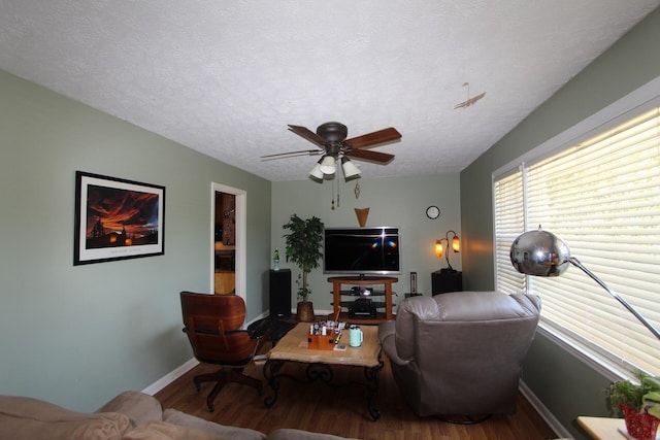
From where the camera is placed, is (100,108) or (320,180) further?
(320,180)

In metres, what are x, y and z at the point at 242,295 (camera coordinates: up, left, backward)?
(-1.16, 1.34, -4.40)

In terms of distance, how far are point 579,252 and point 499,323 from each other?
0.71m

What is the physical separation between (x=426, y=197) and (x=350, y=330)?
3152mm

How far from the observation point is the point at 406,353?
2.06m

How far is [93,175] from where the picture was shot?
2.19 metres

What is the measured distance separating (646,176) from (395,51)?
1398mm

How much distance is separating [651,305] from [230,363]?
9.27ft

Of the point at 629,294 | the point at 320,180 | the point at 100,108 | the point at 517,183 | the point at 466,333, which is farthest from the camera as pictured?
the point at 320,180

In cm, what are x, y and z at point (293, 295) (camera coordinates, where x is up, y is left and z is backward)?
(-140, 68, -531)

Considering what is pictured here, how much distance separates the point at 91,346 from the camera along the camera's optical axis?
2178 mm

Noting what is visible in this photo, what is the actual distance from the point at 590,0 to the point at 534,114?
1266mm

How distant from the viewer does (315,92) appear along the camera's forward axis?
77.4 inches

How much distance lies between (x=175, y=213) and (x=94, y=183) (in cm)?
89

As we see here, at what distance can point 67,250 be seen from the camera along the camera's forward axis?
2.04 m

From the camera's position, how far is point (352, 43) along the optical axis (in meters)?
1.46

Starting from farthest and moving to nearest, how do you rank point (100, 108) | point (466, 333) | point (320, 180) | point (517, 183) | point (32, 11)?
point (320, 180) > point (517, 183) > point (100, 108) > point (466, 333) > point (32, 11)

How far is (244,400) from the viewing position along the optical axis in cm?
260

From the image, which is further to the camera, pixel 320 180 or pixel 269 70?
pixel 320 180

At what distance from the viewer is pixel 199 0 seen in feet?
3.90

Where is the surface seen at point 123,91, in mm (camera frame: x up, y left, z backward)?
(886, 1421, -1960)

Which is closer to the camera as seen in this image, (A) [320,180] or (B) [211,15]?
(B) [211,15]

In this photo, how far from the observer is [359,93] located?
6.53 feet
